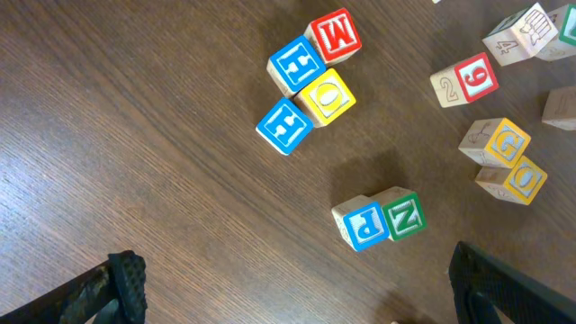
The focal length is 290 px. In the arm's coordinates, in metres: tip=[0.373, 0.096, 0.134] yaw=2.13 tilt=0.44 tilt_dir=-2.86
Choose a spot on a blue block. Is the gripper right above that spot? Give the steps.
Blue block: pixel (366, 228)
Going straight down, the gripper lands at: (264, 199)
Gap right in the image ~ 0.074 m
Gap up in the image ~ -0.018 m
Image right, in the arm's axes = (cos(yaw), sin(yaw)) = (cos(2.13), sin(2.13)) = (-0.531, 0.848)
Image up, in the arm's axes = (-sin(yaw), cos(yaw)) = (-0.848, -0.531)
Move = gap right * image right + gap up * image up = 0.074 * (-0.531, 0.848) + (-0.018) * (-0.848, -0.531) = (-0.024, 0.072) m
Goal = tip + move = (0.373, 0.096) + (-0.024, 0.072) = (0.349, 0.168) m
Length of the move = sqrt((-0.024)**2 + 0.072**2) = 0.076 m
Lined up (within 0.02 m)? 0.076 >= 0.02, so no
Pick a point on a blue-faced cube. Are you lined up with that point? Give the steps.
Blue-faced cube: pixel (294, 67)
Going straight down, the gripper lands at: (264, 199)
Gap right in the image ~ 0.018 m
Gap up in the image ~ 0.096 m
Image right, in the arm's axes = (cos(yaw), sin(yaw)) = (cos(2.13), sin(2.13)) = (-0.531, 0.848)
Image up, in the arm's axes = (-sin(yaw), cos(yaw)) = (-0.848, -0.531)
Move = gap right * image right + gap up * image up = 0.018 * (-0.531, 0.848) + 0.096 * (-0.848, -0.531) = (-0.091, -0.036) m
Goal = tip + move = (0.373, 0.096) + (-0.091, -0.036) = (0.282, 0.060) m
Length of the move = sqrt((-0.091)**2 + (-0.036)**2) = 0.098 m
Lined up (within 0.02 m)? 0.098 >= 0.02, so no
